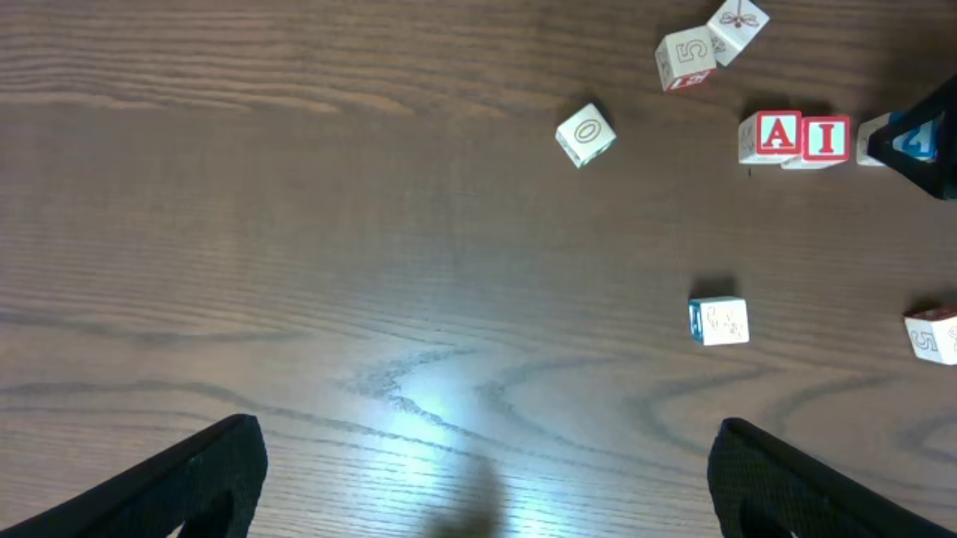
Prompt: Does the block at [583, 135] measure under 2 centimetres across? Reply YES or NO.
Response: NO

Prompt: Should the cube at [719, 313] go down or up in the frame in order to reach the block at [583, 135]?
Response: up

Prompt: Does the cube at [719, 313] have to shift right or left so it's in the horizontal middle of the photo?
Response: left

